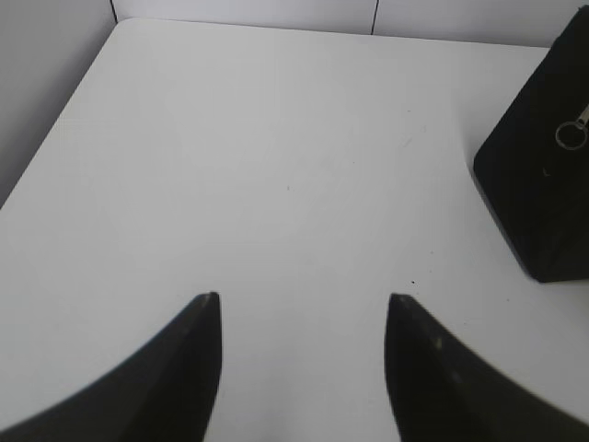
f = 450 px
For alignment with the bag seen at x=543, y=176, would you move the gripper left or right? Right, judging by the image.
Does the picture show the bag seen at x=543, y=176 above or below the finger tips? In the picture, the bag seen at x=543, y=176 is above the finger tips.
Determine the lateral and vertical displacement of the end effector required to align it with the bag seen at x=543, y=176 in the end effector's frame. It's 20.3 cm to the right and 3.7 cm down in the gripper's frame.
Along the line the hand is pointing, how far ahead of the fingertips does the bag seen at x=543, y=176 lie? 26.9 cm from the fingertips.
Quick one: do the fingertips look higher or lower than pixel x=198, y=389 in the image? The fingertips are higher in the image.
